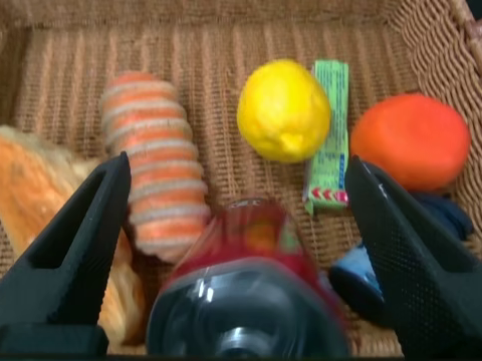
[request] Tell me the width of the lemon in the real world. I need it in cm.
[reply] 6.9 centimeters
[request] What's the depth to the green gum pack (cm)?
[reply] 23.7 centimeters
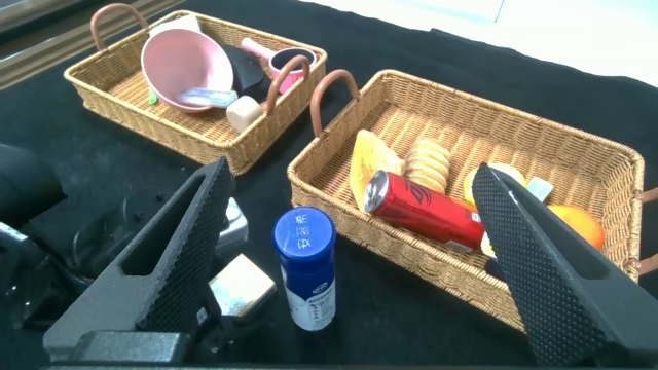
[request] Tell me the width of the red can in the real world. I need it in cm.
[reply] 5.1 centimeters
[request] What's the depth to the blue bottle (cm)?
[reply] 25.8 centimeters
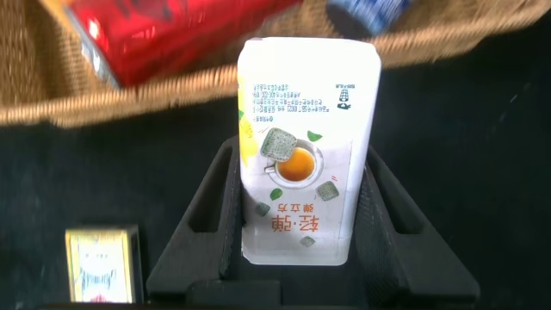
[request] Tell me the width of the white drink carton at (x=308, y=77) in the real world. I need it in cm.
[reply] 4.6 centimeters
[request] What's the depth to the white drink carton at (x=308, y=77) (cm)?
[reply] 9.2 centimeters
